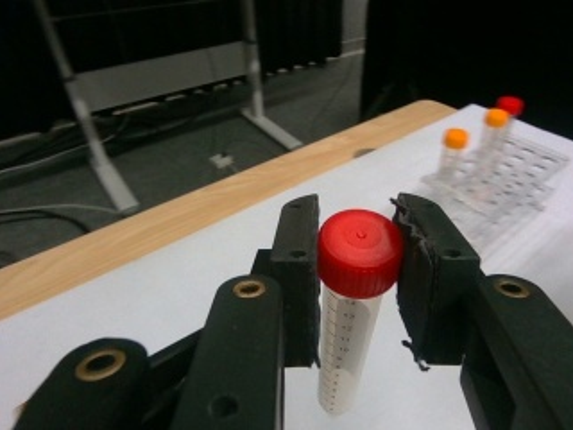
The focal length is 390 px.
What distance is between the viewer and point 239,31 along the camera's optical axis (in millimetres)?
2121

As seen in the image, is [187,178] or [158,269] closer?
[158,269]

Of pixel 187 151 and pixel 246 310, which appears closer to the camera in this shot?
pixel 246 310

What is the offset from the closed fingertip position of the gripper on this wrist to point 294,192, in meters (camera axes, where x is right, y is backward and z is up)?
(-0.009, -0.367, 0.035)

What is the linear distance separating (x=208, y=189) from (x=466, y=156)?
322mm

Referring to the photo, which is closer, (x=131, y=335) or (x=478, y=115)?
(x=131, y=335)

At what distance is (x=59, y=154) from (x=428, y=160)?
1.763 meters

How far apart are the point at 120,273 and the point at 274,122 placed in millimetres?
1699

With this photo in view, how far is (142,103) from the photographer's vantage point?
2.119m

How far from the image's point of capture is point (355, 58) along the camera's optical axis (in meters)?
2.740

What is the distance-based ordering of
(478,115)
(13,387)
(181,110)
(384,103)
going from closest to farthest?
(13,387) → (478,115) → (384,103) → (181,110)

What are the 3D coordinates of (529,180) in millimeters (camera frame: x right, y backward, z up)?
(241, -365, 35)

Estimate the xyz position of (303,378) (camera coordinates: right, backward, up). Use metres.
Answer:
(0.013, -0.294, -0.124)

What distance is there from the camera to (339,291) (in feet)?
0.305

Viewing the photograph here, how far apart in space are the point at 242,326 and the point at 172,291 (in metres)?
0.326

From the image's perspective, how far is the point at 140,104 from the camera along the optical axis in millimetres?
2126

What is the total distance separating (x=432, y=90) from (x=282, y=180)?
1.119 metres

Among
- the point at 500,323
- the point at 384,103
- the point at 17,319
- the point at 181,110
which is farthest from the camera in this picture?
the point at 181,110

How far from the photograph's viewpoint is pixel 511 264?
371mm

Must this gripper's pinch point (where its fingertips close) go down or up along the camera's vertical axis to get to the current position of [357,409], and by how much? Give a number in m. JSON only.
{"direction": "down", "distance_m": 0.132}

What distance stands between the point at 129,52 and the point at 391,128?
160.6 cm

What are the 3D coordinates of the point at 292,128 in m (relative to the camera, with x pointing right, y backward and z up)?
(0.035, -1.950, 0.434)

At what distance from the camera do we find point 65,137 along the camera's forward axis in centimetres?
192.8

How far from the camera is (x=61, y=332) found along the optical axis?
1.114 feet

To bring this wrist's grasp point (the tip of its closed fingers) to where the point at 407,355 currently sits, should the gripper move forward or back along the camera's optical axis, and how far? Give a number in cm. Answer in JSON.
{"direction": "forward", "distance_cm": 19.1}

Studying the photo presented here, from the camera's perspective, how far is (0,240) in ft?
4.623

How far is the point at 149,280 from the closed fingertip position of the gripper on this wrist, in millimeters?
311
